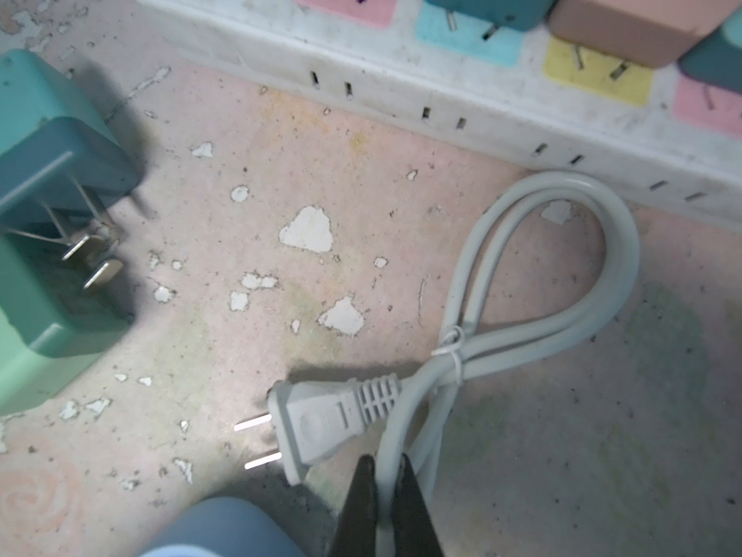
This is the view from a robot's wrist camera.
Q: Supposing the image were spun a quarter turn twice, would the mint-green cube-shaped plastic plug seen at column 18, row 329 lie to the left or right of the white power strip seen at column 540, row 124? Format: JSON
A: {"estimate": "right"}
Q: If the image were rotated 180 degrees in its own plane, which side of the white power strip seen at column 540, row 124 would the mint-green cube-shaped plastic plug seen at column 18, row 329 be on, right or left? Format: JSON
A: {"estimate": "right"}
